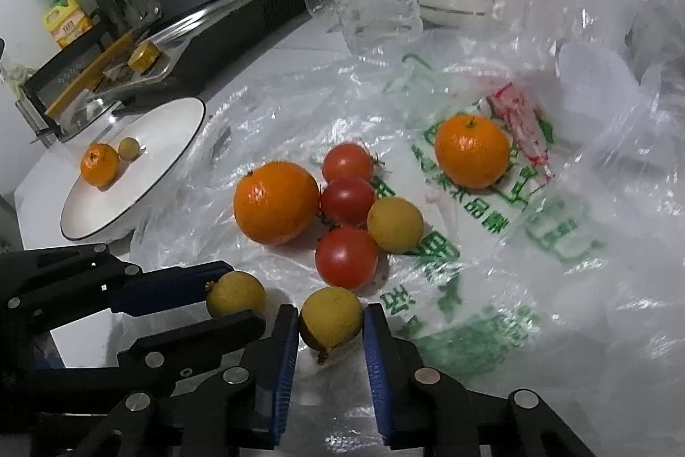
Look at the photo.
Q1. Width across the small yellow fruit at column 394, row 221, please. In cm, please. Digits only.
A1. 2.5

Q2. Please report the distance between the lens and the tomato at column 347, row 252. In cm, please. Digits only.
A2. 13.6

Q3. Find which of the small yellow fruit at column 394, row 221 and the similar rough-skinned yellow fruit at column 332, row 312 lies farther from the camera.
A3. small yellow fruit

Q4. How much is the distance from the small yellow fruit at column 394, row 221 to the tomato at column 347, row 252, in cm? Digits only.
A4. 2.5

